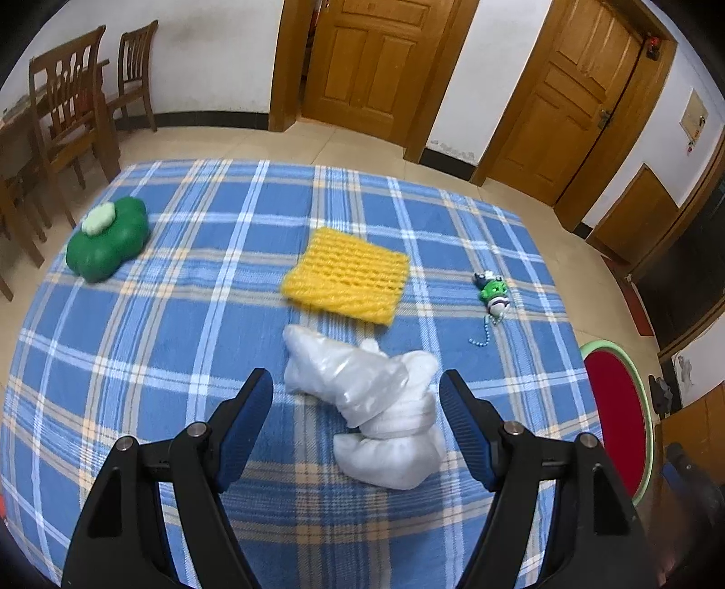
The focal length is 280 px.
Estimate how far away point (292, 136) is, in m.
1.493
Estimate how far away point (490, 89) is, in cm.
107.5
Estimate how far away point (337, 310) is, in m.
0.180
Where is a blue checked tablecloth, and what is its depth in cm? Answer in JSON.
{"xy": [158, 340], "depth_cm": 15.1}
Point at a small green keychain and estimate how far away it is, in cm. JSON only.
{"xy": [492, 295], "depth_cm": 22.0}
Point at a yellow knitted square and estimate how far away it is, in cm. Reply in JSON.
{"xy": [346, 276], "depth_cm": 19.3}
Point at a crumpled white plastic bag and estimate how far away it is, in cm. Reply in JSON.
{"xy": [371, 408], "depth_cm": 11.5}
